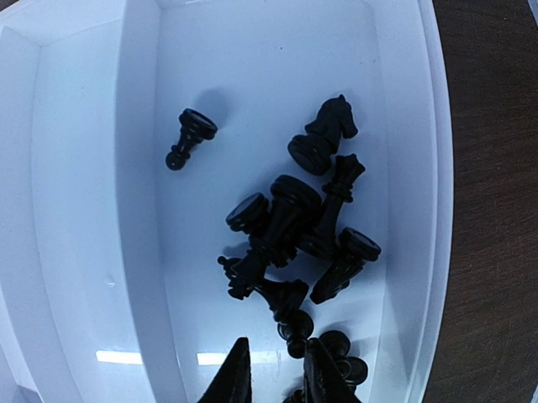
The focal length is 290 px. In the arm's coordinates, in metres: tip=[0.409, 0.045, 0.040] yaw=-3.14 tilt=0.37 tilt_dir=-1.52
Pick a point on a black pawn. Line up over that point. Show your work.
Black pawn: pixel (198, 129)
Going straight down, the gripper lands at: (278, 330)
Offset right in the picture ≈ -0.029 m
Offset up in the picture ≈ 0.081 m
Picture right, in the arm's axes = (cos(yaw), sin(yaw)) = (cos(-3.14), sin(-3.14)) = (-1.000, -0.002)
Picture up, in the arm's axes = (-sin(yaw), cos(yaw)) = (0.002, -1.000)
Move = offset right × picture right + offset up × picture up = -0.029 × (-1.000, -0.002) + 0.081 × (0.002, -1.000) = (0.029, -0.081) m
Target = tip + move = (0.409, 0.045) + (0.029, -0.081) = (0.438, -0.036) m
Distance to move = √(0.029² + (-0.081)²) = 0.086 m
Lined up before the move (within 0.02 m)? 0.086 ≥ 0.02, so no
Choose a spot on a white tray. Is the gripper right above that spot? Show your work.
White tray: pixel (113, 280)
Going straight down, the gripper lands at: (278, 330)
Offset right in the picture ≈ -0.079 m
Offset up in the picture ≈ 0.016 m
Picture right, in the arm's axes = (cos(yaw), sin(yaw)) = (cos(-3.14), sin(-3.14)) = (-1.000, -0.002)
Picture up, in the arm's axes = (-sin(yaw), cos(yaw)) = (0.002, -1.000)
Move = offset right × picture right + offset up × picture up = -0.079 × (-1.000, -0.002) + 0.016 × (0.002, -1.000) = (0.079, -0.016) m
Target = tip + move = (0.409, 0.045) + (0.079, -0.016) = (0.488, 0.029) m
Distance to move = √(0.079² + (-0.016)²) = 0.081 m
Lined up (within 0.02 m)? 0.081 ≥ 0.02, so no
